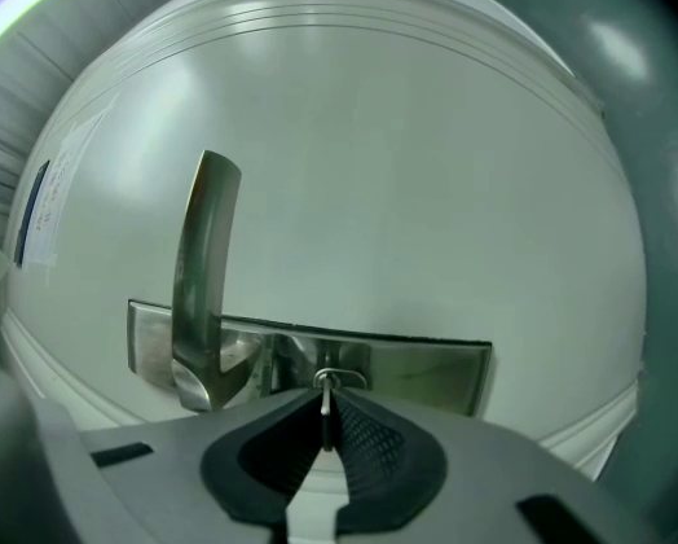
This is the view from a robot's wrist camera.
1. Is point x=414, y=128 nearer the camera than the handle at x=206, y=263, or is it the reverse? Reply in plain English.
Weighing point x=414, y=128 against the handle at x=206, y=263 for camera distance, the nearer is the handle at x=206, y=263.
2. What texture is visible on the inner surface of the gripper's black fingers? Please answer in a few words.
A raised, crosshatched grid texture
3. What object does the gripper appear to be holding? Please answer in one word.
Key
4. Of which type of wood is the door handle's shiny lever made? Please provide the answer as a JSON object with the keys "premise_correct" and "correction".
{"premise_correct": false, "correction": "The lever does not appear to be wooden; it is shiny metal."}
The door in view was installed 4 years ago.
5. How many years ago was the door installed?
The door was installed 4 years ago.
